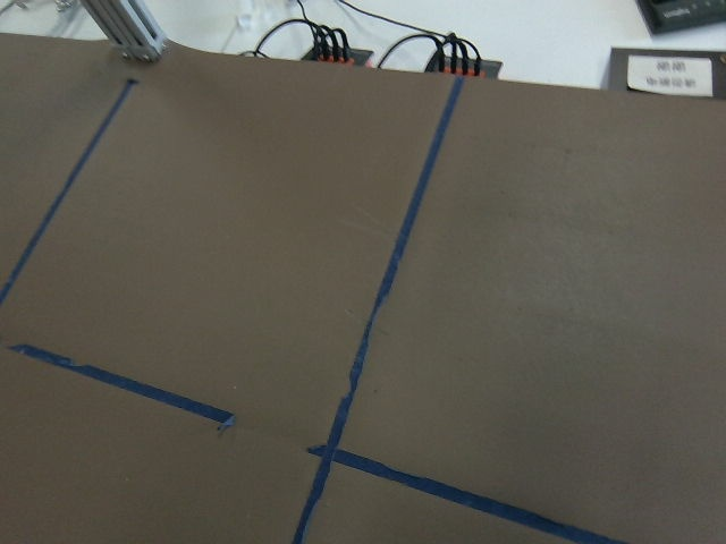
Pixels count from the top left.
Which has the lower depth value, the spot at 638,118 or the spot at 347,53? the spot at 638,118
What is the distance between the camera and the spot at 144,336 (cm)? Round it. ~50 cm
How far is the spot at 594,222 from where the picture was taken (cm)? Round it. ~46 cm
What distance separates the spot at 200,351 from the camera (cm)? Round it. ~48 cm
distance camera the spot at 405,156
Use cm. Round it. ~52 cm
What's the straight distance from the spot at 594,222 over to the spot at 347,53 (cm)? Round it. ~39 cm
